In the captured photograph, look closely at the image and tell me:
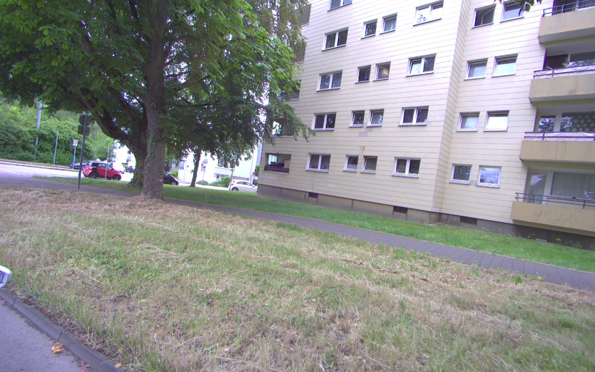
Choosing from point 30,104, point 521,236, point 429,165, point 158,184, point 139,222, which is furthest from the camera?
point 30,104

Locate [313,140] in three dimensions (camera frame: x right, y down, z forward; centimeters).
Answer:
(96, -354, 2079)

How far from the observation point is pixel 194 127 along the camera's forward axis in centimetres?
1936

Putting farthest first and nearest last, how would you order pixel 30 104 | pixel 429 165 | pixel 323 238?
pixel 30 104 → pixel 429 165 → pixel 323 238

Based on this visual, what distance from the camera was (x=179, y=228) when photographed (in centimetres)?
618

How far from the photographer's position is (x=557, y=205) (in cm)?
1392

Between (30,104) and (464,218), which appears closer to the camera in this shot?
(464,218)

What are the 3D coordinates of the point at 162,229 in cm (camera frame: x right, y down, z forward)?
(-269, 66, 603)

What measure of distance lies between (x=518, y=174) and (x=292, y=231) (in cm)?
1217

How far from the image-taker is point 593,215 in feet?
39.3

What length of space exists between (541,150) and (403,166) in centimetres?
609

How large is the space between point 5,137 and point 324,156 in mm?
37622

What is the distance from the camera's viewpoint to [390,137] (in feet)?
56.0

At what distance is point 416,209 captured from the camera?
1581cm

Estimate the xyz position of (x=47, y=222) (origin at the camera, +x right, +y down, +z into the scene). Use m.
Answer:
(-4.54, 0.49, 5.52)

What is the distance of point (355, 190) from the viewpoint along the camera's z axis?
1830 centimetres

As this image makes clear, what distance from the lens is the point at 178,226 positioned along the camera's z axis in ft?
20.5

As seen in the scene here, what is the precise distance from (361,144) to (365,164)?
1.18 m

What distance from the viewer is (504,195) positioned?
14.6 metres

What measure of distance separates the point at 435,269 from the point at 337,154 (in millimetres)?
14142

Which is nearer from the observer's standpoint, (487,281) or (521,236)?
(487,281)

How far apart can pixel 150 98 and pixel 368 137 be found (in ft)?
40.1
